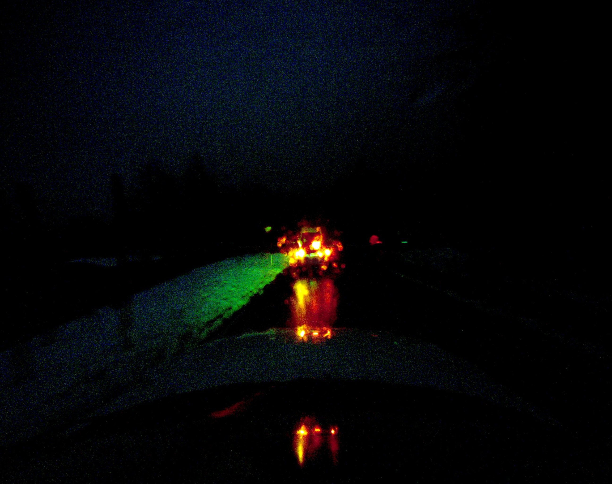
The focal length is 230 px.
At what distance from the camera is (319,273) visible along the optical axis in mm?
10824

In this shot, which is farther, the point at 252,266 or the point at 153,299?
the point at 252,266

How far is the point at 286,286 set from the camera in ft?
24.9

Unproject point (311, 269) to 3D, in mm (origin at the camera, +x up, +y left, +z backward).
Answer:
(-1387, -68, -11176)

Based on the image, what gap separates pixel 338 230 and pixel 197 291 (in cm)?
5788

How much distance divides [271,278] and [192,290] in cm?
324

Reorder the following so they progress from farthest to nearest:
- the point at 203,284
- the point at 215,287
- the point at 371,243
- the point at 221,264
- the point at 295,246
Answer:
the point at 371,243 → the point at 221,264 → the point at 295,246 → the point at 203,284 → the point at 215,287

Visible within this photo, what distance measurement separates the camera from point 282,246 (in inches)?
932

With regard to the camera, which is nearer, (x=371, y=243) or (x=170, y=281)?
(x=170, y=281)

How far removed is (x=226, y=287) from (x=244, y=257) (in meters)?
11.0

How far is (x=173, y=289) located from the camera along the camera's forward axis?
628 cm

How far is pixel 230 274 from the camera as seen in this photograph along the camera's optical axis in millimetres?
8965

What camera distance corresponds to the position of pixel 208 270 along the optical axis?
33.1ft

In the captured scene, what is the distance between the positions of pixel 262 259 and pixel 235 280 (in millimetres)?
7370

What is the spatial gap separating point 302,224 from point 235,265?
8.14m

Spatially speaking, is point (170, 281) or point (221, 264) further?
point (221, 264)

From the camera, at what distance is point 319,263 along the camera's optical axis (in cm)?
1105

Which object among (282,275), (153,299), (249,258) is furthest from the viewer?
(249,258)

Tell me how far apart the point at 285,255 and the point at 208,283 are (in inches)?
491

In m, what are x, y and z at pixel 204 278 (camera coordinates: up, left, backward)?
(-1.31, 3.74, -8.09)

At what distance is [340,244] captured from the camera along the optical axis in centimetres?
4678

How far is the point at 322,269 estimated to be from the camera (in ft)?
36.8

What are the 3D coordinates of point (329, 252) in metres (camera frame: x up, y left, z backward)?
(-0.59, -0.96, -11.17)
